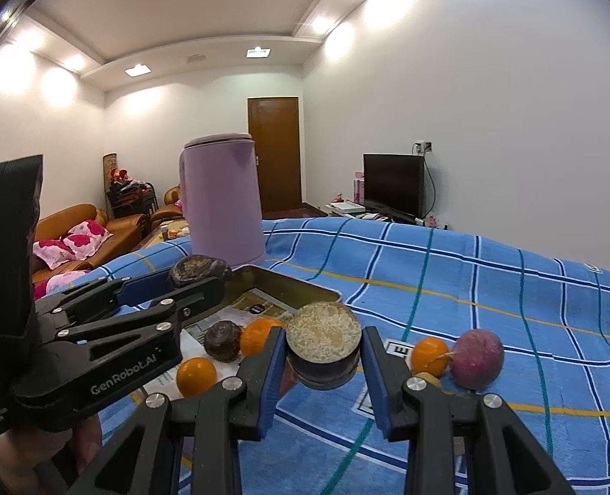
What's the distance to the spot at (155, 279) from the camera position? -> Roughly 168 mm.
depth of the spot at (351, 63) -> Roughly 2379 mm.
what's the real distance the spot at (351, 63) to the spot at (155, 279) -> Roughly 3111 mm.
